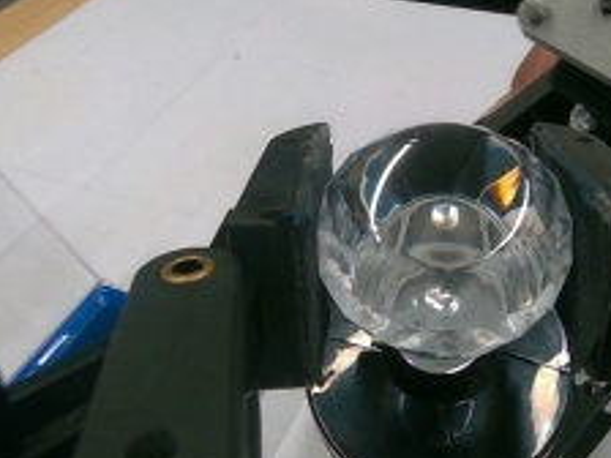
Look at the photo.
Prompt: Quick one: depth of pixel (192,353)? Report lengths in centimeters.
Response: 6.6

Prompt: How far is pixel (246,124) from where the picture was taken? Report lengths in centimeters.
Response: 39.4

Prompt: Pixel (1,410) — depth? Report lengths in centimeters.
Response: 6.7

Prompt: Tell me the distance from the viewpoint to pixel (55,194). Report lengths in centimeters.
Response: 36.5

Prompt: Compute the depth of pixel (39,102) in camera coordinates. Report lengths in centimeters.
Response: 43.2

Prompt: How far away from the viewer does pixel (88,159) sit? Report lengths in centimeters.
Response: 38.4

